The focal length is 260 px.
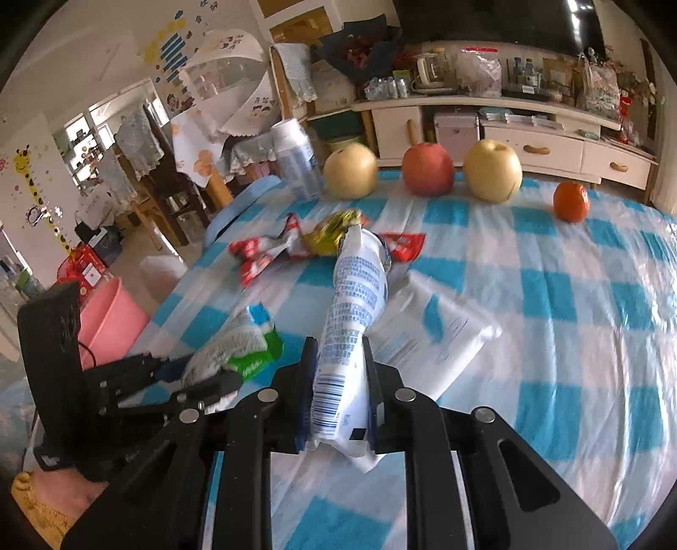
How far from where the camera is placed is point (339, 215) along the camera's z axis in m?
0.256

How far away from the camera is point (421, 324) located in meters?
0.173

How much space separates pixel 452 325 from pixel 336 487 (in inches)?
5.29

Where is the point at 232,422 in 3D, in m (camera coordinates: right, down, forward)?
(-0.030, 0.040, 0.061)

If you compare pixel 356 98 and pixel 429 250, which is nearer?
pixel 429 250

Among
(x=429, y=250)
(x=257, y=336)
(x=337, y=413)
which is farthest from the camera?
(x=429, y=250)

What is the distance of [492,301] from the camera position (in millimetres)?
191

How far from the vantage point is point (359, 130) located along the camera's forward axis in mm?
1267

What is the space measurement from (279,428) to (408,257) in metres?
0.187

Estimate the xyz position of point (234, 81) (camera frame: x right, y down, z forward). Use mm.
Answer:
(-628, -1170, 1112)

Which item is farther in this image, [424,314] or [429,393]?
[424,314]

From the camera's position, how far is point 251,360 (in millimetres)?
169

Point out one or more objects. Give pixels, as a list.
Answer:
- pink bin (105, 317)

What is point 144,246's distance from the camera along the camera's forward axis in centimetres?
197.8

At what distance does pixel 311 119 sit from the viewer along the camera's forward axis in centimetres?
129.8

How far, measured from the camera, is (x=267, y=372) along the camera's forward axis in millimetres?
203

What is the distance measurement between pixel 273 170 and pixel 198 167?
695 mm

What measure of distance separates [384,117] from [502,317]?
1.244 metres
